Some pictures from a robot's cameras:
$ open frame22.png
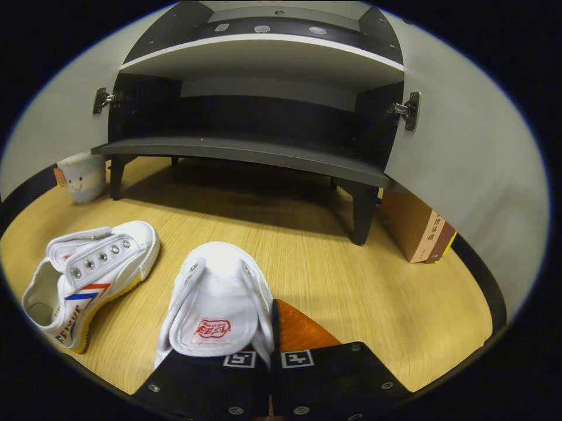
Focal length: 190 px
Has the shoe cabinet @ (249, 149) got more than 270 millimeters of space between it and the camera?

No

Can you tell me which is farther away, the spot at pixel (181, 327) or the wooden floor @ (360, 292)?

wooden floor @ (360, 292)

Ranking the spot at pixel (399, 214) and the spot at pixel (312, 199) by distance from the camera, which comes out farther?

spot at pixel (312, 199)

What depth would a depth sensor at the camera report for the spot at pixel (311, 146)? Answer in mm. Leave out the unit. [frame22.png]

317

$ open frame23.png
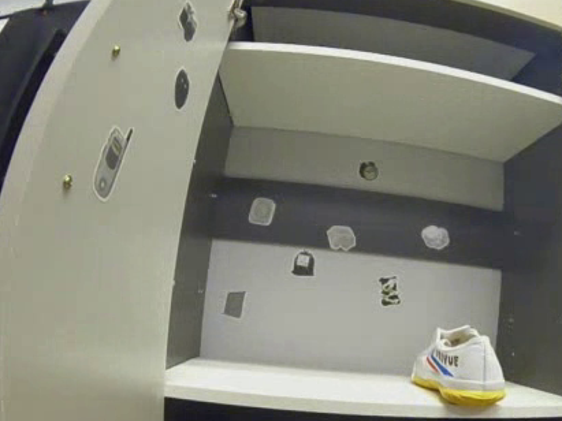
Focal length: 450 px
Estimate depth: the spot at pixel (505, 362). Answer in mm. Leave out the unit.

600

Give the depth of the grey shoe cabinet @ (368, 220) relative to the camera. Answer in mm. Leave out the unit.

721

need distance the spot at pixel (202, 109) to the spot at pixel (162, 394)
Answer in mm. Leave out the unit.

340

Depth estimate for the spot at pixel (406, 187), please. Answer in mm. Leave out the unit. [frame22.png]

181

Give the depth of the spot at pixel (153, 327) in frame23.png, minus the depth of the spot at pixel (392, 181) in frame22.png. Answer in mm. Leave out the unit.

150

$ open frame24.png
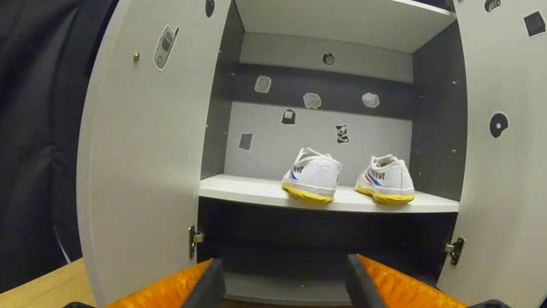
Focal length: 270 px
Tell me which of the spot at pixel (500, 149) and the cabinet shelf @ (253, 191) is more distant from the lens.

cabinet shelf @ (253, 191)

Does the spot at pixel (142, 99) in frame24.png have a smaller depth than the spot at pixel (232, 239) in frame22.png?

Yes

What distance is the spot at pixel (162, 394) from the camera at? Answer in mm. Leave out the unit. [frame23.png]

384

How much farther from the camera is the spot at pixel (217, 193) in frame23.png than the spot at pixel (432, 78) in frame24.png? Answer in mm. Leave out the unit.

174

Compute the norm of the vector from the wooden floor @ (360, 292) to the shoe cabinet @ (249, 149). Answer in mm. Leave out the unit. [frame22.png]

253

